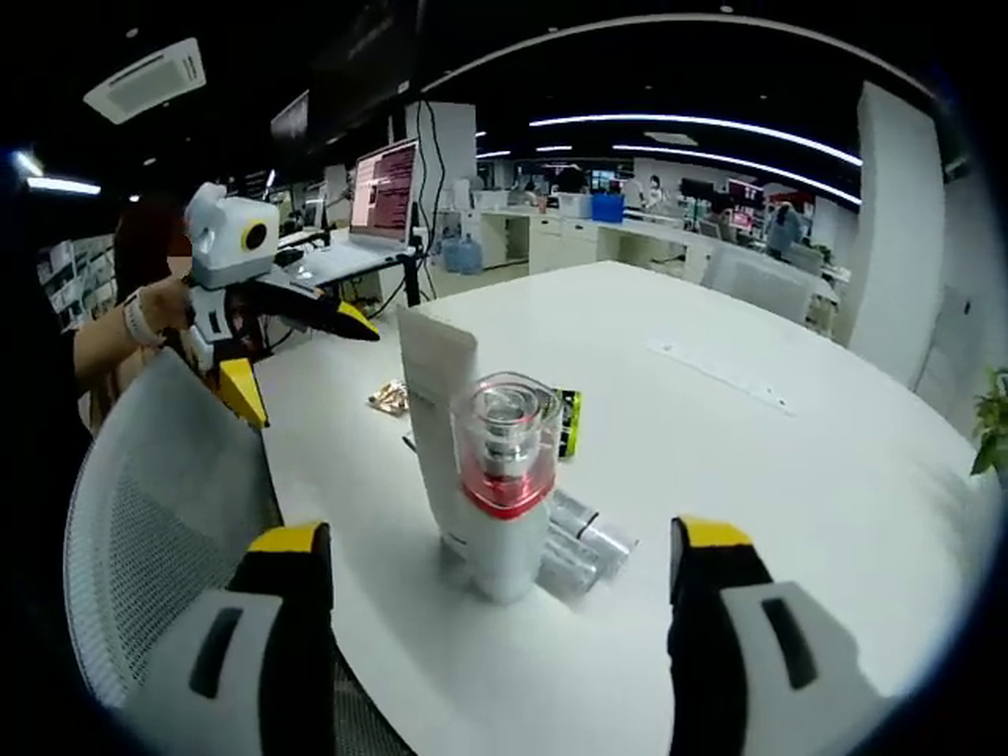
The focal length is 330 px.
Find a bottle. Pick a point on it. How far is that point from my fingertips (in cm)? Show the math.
Where the fingertips would meet: at (527, 512), depth ≈ 12.8 cm
Bottle: at (506, 418), depth ≈ 12.3 cm
Ahead = object depth - fingertip depth = 12.3 - 12.8 = -0.5 cm
Right of the fingertips ≈ -0.9 cm
Down from the fingertips ≈ -4.0 cm
Total distance = sqrt(ahead^2 + right^2 + down^2) = sqrt((-0.5)^2 + (-0.9)^2 + (-4.0)^2) = 4.1 cm
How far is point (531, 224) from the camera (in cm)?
290.3
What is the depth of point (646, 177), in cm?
444.5
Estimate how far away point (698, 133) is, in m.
3.36
